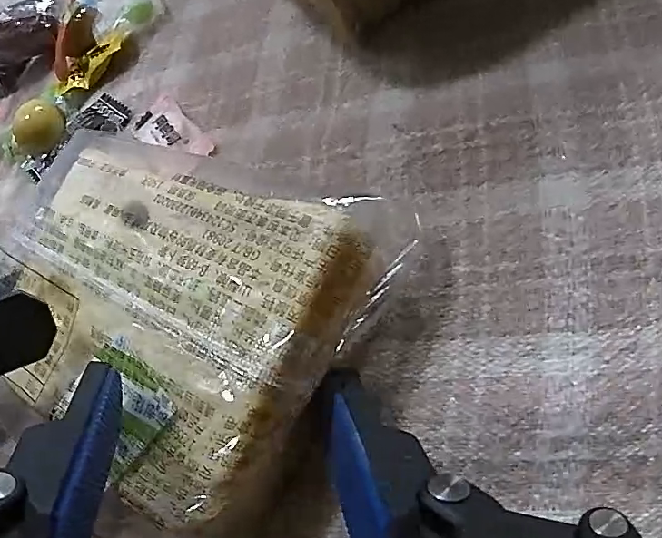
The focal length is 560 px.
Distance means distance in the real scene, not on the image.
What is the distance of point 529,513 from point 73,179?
0.486ft

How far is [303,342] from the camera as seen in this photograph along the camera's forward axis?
112 millimetres

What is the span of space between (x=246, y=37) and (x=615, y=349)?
16.8 centimetres

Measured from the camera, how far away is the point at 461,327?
0.128 metres

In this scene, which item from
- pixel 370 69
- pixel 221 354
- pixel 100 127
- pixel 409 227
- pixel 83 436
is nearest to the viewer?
pixel 83 436

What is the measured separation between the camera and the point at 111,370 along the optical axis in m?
0.108

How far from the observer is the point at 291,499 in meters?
0.128

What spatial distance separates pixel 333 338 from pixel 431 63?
0.302 feet

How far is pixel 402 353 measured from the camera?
0.132 meters

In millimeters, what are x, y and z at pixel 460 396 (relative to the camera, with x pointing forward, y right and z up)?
(122, 30, -29)

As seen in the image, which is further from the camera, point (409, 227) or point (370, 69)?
point (370, 69)

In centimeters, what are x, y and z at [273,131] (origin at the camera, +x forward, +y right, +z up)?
(17.6, -1.8, 4.4)

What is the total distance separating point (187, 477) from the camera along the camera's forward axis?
4.27 inches

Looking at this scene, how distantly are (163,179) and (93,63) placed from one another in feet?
0.437

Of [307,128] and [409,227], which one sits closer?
[409,227]

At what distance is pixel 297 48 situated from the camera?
0.187m

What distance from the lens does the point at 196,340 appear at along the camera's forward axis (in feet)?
0.381

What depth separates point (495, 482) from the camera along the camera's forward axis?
112 millimetres

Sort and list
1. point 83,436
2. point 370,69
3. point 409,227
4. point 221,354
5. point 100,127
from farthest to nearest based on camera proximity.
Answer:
1. point 100,127
2. point 370,69
3. point 409,227
4. point 221,354
5. point 83,436

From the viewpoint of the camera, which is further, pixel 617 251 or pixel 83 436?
pixel 617 251

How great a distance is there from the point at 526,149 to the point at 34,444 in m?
0.129

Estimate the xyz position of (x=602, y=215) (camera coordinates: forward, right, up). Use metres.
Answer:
(0.122, 0.065, 0.012)

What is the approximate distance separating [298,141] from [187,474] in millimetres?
105
